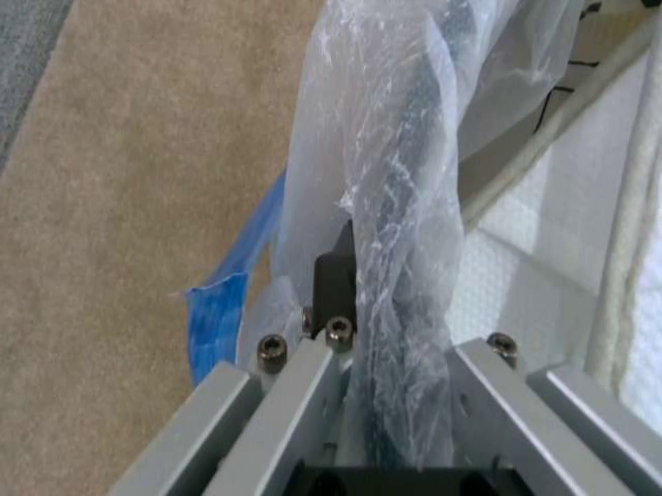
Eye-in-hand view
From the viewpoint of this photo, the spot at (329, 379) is 3 inches away.
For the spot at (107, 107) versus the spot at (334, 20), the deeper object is the spot at (107, 107).
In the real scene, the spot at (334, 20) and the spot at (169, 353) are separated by 14 inches, point to point.
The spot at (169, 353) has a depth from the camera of 16 inches.
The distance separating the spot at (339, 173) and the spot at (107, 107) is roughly 19 inches.
